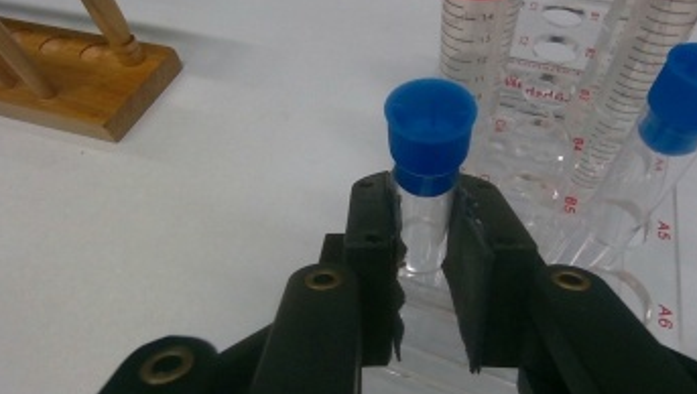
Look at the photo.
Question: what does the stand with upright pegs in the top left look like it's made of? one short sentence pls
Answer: It looks like it's made of wood.

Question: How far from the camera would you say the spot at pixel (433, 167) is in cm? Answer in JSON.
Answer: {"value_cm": 7.4}

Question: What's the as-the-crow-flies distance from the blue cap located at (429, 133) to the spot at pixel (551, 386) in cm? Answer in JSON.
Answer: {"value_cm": 4.4}

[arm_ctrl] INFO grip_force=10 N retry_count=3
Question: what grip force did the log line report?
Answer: 10 N

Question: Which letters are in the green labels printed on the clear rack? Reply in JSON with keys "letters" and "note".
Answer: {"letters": ["A", "B", "C"], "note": "the labels are red, not green"}

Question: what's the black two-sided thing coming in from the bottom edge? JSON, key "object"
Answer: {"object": "robot gripper"}

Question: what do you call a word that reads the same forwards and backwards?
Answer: a palindrome

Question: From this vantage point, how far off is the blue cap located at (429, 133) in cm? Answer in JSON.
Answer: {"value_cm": 7.0}

